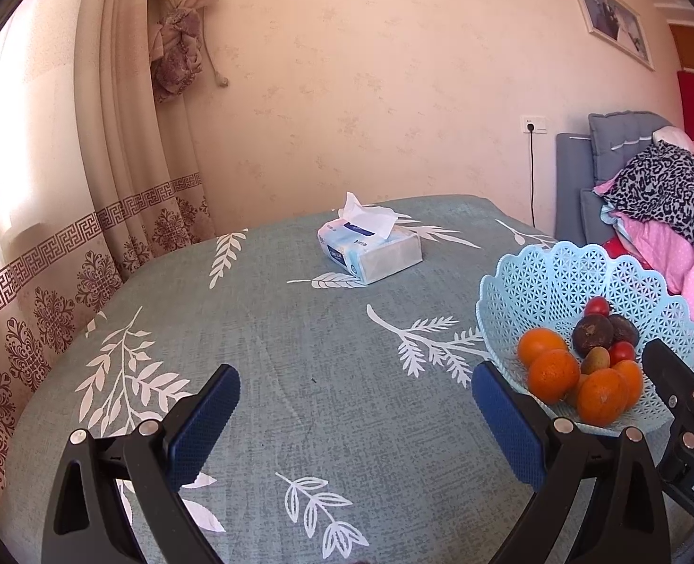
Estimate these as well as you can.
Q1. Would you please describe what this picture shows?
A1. A gripper's dark jaws reach over a grey-green surface with a white leaf pattern, where a pack of tissues and a light blue basket of fruit sit, with patterned curtains on the left and a pile of clothes or fabric on grey furniture at the right.

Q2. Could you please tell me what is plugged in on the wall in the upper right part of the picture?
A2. It is a black plug with a cord, in a white wall socket.

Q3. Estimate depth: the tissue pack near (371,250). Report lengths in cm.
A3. Roughly 33.4 cm.

